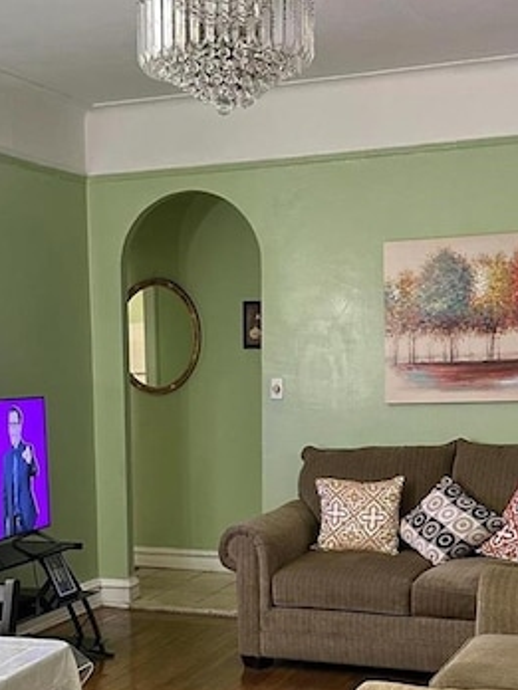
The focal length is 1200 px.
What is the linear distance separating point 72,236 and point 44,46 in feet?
4.69

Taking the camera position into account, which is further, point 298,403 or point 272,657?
point 298,403

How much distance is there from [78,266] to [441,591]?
279 cm

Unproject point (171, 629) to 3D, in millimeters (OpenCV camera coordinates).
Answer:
(-464, 1514, 6246)

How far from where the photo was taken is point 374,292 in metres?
6.20

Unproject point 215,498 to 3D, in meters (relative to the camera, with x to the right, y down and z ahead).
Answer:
(-0.28, 0.99, 7.70)

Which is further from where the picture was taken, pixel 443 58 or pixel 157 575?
pixel 157 575

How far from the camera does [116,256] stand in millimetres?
6677

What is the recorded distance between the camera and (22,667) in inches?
105

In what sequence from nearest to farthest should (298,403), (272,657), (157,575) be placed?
(272,657) → (298,403) → (157,575)

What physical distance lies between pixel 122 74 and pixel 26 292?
1.14 meters

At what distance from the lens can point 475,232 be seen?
237 inches

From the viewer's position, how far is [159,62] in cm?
349

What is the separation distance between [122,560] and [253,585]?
1.46 meters

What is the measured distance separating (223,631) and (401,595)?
145 centimetres

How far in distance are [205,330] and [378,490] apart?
2359mm

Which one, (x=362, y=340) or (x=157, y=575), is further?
(x=157, y=575)

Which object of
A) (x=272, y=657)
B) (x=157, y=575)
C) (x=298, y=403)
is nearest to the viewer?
(x=272, y=657)

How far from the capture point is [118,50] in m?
5.43

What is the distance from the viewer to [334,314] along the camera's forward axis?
6291 millimetres

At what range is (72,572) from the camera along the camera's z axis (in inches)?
246

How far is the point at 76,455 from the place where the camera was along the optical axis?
6.50 metres

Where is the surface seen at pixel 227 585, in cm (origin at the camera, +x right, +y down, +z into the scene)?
(-19, 149, 730)
